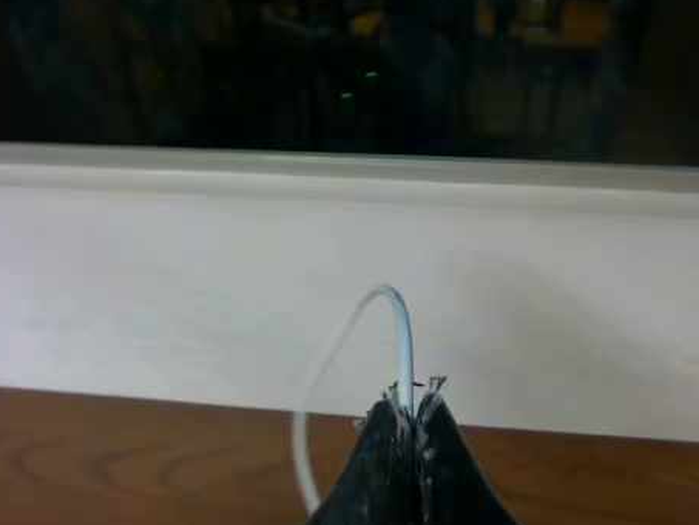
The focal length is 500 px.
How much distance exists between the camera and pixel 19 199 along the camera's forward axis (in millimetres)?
567

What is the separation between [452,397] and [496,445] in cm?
9.2

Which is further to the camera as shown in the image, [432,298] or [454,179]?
[432,298]

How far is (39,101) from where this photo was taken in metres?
1.50

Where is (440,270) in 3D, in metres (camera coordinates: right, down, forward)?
(0.098, 0.009, 0.527)

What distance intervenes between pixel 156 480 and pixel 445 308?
1.417ft

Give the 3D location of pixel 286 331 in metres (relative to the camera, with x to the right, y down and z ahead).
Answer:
(-0.076, 0.084, 0.624)

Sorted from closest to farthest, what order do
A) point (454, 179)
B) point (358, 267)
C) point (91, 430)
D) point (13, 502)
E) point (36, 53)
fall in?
point (454, 179), point (358, 267), point (13, 502), point (91, 430), point (36, 53)

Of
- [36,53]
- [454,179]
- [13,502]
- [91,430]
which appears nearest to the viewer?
[454,179]

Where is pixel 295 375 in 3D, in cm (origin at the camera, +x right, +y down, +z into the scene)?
(-7.0, 15.1, 67.6)

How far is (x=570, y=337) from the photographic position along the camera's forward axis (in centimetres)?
55.4

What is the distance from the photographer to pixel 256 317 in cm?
61.6

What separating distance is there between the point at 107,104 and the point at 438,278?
1.51 metres

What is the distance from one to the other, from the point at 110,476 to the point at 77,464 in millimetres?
53

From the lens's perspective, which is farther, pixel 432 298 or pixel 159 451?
pixel 159 451

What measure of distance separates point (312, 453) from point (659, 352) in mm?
453

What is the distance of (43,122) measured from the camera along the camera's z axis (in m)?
1.51

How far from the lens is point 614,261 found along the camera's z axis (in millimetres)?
481

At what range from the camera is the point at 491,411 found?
0.66 m

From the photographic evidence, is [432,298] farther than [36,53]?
No

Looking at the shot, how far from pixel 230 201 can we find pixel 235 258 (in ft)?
0.24

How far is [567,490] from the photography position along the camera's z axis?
60.0 centimetres

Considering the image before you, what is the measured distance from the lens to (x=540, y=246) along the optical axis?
0.49m
